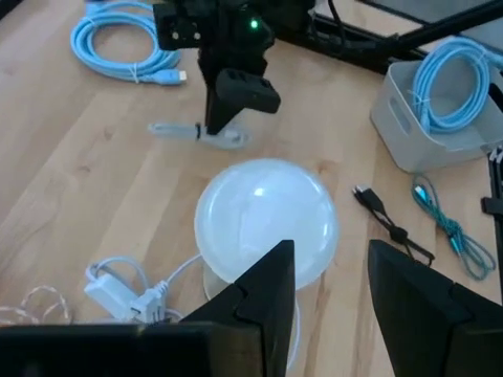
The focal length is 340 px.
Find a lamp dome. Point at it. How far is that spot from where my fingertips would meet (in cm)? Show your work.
Where the fingertips would meet: at (329, 250), depth ≈ 11.0 cm
Lamp dome: at (264, 214), depth ≈ 22.6 cm
Forward = object depth − fingertip depth = 22.6 − 11.0 = 11.6 cm
Right of the fingertips ≈ -3.2 cm
Down from the fingertips ≈ -0.4 cm
Total distance = √(forward² + right² + down²) = √(11.6² + (-3.2)² + (-0.4)²) = 12.0 cm
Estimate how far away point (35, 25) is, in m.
0.455
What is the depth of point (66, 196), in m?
0.360
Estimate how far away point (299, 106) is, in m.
0.497
